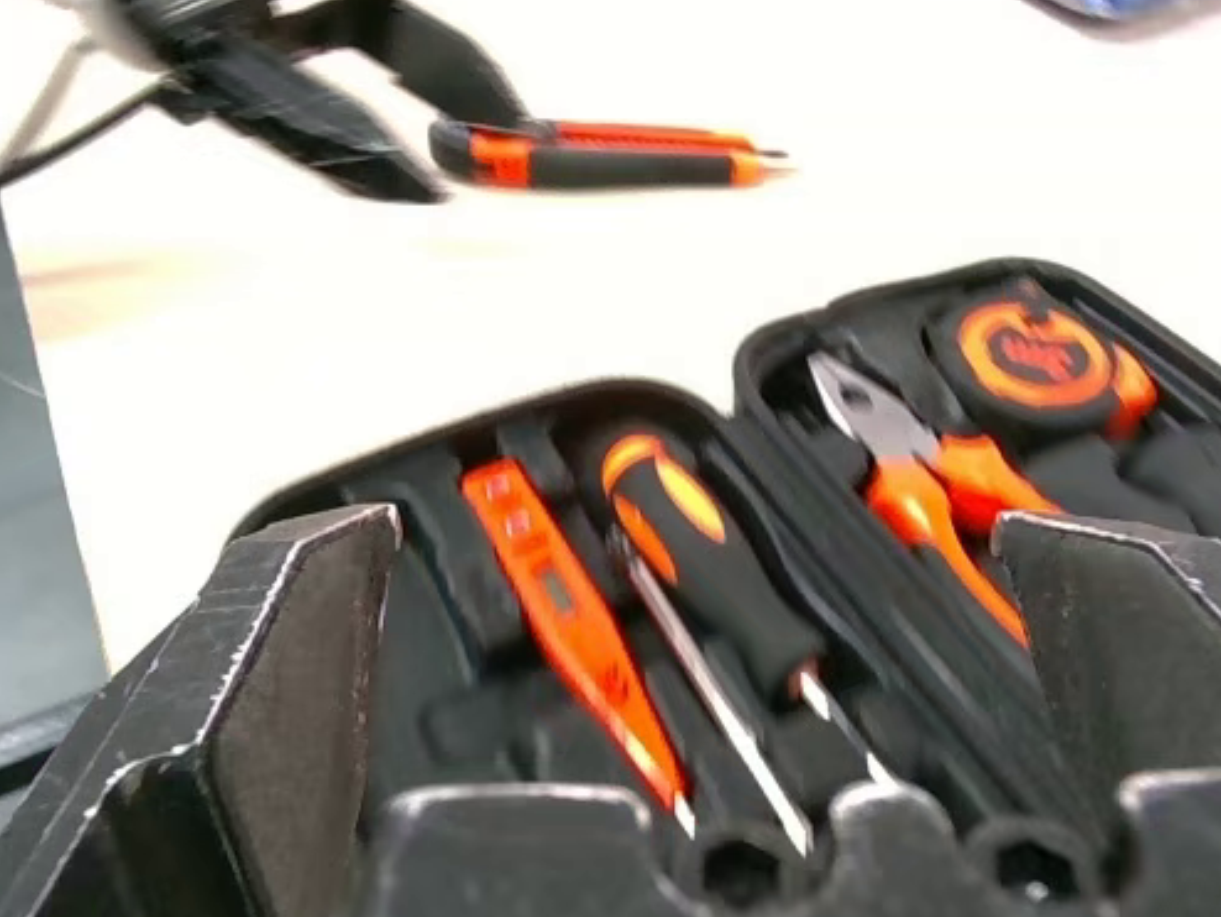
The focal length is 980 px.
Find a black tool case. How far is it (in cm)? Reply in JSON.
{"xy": [1157, 742], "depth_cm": 7.3}
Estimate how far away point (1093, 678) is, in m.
0.084
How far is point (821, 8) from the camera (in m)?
0.517
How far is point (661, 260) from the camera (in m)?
0.356
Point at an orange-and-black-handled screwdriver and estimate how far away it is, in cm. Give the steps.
Pixel: (564, 611)
Edge pixels: (554, 666), (618, 634)
Size in the image = sqrt((618 - 554)**2 + (666 - 634)**2) = 72 px
Actual size ~ 1.7 cm
Depth = focal length * actual size / size in the image = 980 * 1.7 / 72 = 23.1 cm
